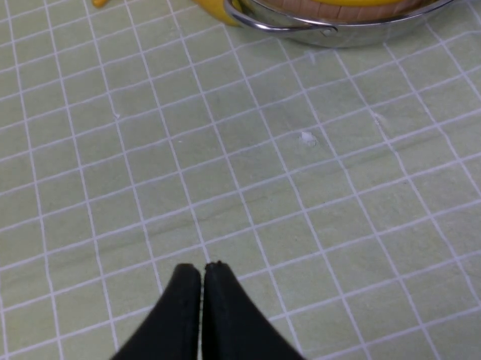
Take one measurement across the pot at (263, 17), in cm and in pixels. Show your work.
Real size ≈ 17.3 cm
Opposite edges: (238, 23), (424, 23)
Size in pixels = 424 − 238 = 186 px
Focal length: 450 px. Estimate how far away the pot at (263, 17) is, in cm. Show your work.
Distance = focal length × real size ÷ size in pixels = 450 × 17.3 ÷ 186 = 41.9 cm
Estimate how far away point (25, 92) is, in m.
0.503
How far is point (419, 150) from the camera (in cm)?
41.1
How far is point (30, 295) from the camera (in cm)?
40.4
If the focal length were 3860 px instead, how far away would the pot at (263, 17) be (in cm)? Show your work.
Distance = focal length × real size ÷ size in pixels = 3860 × 17.3 ÷ 186 = 359.0 cm
